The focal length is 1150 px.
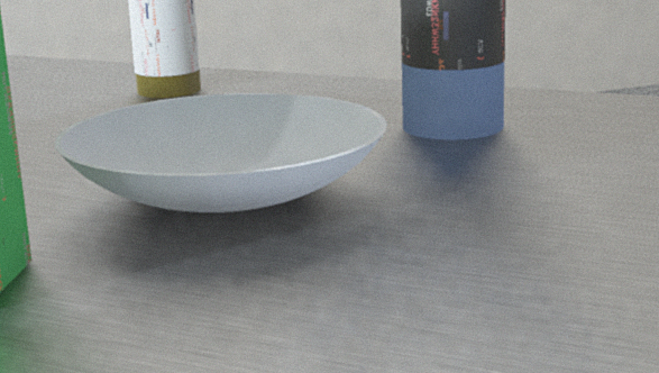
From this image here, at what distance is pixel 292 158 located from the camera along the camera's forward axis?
61.4 cm

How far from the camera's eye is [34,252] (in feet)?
1.65

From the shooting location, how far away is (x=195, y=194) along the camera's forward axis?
50.9 centimetres

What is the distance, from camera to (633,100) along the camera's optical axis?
0.74m

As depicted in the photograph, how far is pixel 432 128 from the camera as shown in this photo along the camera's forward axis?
662 mm

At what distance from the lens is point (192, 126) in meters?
0.64

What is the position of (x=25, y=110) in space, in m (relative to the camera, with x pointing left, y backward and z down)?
(0.203, -0.771, -0.050)

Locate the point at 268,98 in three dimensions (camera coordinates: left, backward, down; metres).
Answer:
(0.034, -0.646, -0.049)

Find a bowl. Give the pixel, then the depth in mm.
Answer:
(221,148), 630 mm

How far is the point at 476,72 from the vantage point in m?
0.65

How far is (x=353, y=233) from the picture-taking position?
0.51m

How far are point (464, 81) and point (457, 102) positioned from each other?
13 mm
